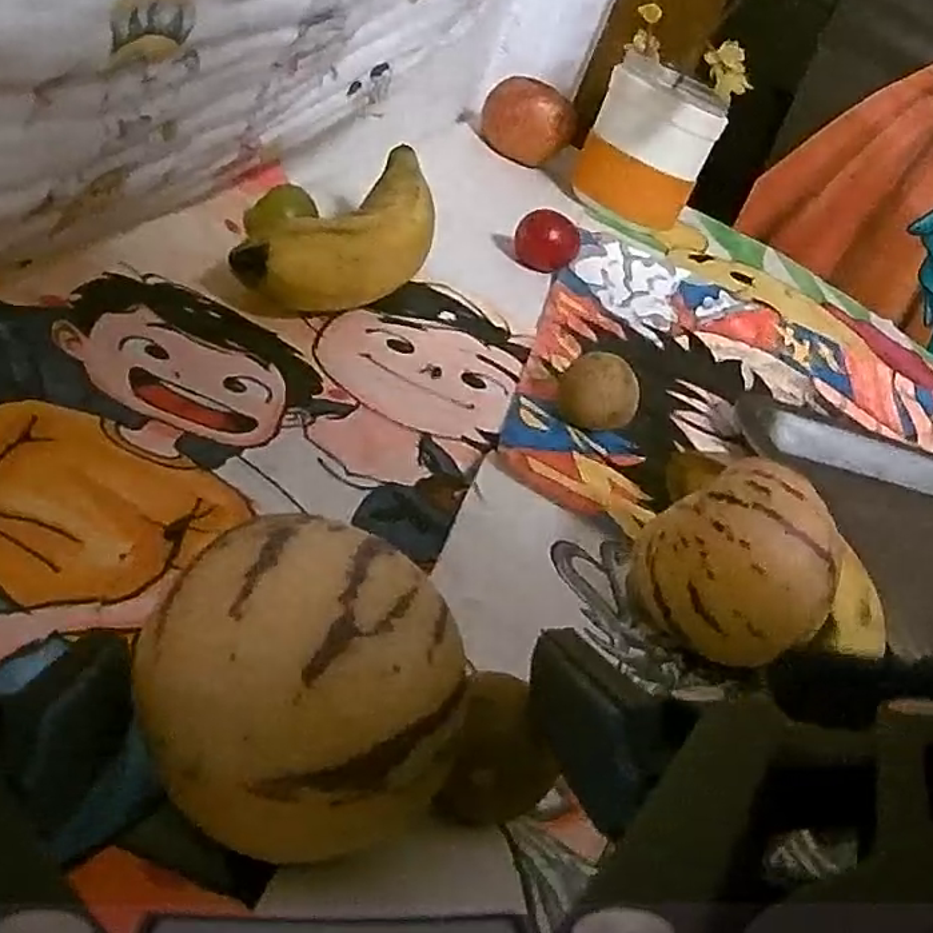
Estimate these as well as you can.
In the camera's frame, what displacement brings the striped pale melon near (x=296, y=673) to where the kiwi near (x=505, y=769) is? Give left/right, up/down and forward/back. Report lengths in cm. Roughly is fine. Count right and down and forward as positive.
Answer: +3, +3, +4
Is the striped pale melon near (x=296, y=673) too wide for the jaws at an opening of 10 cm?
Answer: No.
